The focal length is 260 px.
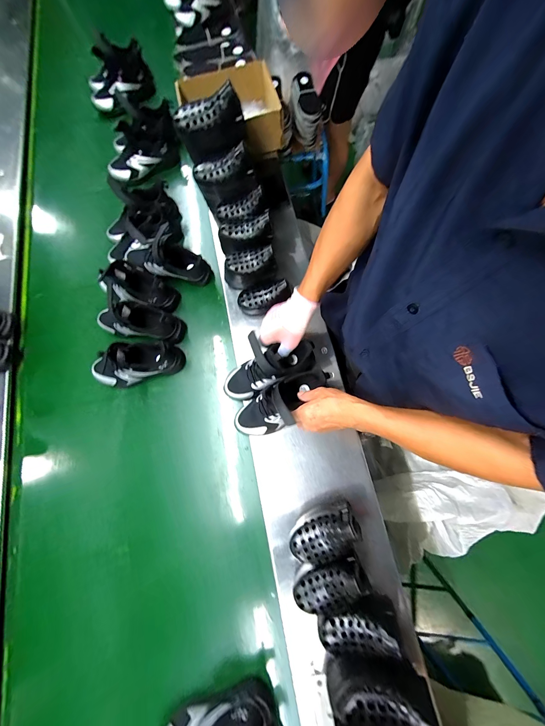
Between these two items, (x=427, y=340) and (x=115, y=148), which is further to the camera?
(x=115, y=148)

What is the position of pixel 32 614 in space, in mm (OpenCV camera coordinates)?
(-477, 501, 508)

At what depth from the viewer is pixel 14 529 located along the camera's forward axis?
58.1 centimetres

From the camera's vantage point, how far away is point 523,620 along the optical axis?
3.760 feet

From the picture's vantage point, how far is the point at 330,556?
444 millimetres

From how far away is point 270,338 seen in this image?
52.0cm

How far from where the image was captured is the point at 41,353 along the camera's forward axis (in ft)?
2.205

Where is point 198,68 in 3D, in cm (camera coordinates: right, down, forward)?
(-22.4, -89.5, 77.5)

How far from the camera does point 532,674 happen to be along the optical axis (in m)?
1.059

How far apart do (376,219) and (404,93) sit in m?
0.169

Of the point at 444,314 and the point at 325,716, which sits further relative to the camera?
the point at 325,716

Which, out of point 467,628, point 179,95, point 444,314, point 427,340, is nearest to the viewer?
point 444,314

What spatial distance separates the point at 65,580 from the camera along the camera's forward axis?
1.727ft

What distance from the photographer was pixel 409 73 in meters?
0.216

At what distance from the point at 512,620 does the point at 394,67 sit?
2745 millimetres

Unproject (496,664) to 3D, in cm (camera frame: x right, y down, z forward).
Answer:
(94.7, 127.5, 108.1)

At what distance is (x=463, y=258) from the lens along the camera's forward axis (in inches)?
7.91

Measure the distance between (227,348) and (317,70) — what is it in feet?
3.353

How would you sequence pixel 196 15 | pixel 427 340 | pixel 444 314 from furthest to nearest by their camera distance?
1. pixel 196 15
2. pixel 427 340
3. pixel 444 314

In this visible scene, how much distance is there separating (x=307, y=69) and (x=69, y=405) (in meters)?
1.289

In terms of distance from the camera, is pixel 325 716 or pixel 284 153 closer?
pixel 325 716

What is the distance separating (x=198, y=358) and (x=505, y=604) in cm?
176.7

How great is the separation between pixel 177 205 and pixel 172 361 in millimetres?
519
